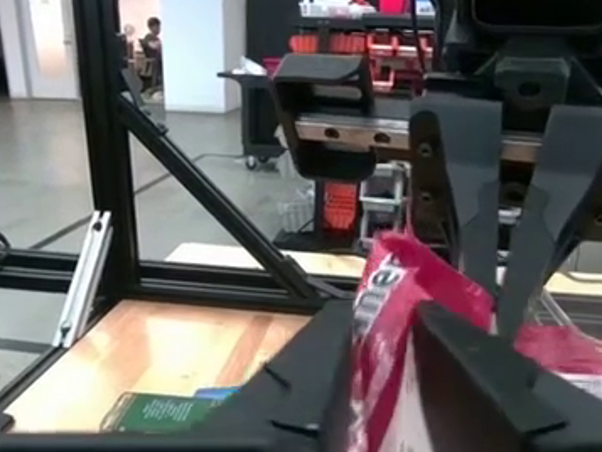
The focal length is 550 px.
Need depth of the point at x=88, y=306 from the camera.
57.7 centimeters

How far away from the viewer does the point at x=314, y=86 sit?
20.5 centimeters

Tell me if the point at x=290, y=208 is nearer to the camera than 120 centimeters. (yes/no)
no

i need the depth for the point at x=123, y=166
59.2 centimeters

